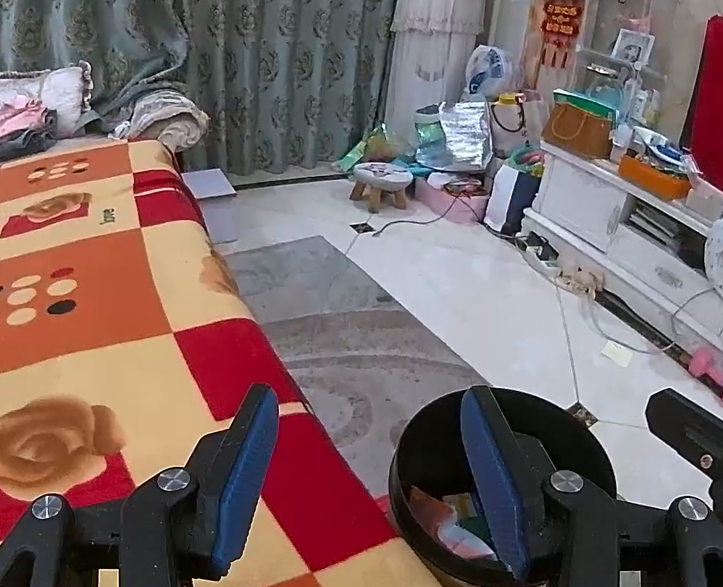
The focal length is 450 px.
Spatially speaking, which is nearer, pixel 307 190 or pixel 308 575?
pixel 308 575

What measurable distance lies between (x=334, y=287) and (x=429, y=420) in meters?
1.055

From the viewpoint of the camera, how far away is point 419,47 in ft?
6.883

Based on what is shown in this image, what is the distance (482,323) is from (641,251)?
698 millimetres

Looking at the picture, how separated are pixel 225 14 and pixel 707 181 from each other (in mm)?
2140

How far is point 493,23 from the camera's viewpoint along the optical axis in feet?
6.985

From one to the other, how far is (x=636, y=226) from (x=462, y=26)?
55.57 inches

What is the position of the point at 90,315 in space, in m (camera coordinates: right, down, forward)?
(-0.292, 0.025, 0.419)

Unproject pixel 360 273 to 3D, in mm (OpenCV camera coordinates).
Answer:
(-4, -67, 1519)

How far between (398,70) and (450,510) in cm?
232.6

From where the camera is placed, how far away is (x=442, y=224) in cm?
195.9

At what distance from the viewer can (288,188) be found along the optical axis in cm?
214.9

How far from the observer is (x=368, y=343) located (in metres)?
1.218

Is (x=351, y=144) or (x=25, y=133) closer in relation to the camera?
(x=25, y=133)

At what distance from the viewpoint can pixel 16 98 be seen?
43.25 inches

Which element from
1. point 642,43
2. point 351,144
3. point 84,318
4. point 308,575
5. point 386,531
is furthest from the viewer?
point 351,144

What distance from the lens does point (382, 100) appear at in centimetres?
240.5

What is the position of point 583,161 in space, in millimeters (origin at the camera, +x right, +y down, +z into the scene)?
(837, -498, 1489)

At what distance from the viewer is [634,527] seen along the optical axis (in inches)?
2.69

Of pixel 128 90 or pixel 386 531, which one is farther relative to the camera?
pixel 128 90

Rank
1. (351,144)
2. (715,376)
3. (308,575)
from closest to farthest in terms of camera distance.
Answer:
(308,575)
(715,376)
(351,144)

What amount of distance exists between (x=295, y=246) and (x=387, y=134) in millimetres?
902

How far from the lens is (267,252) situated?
1.579 meters
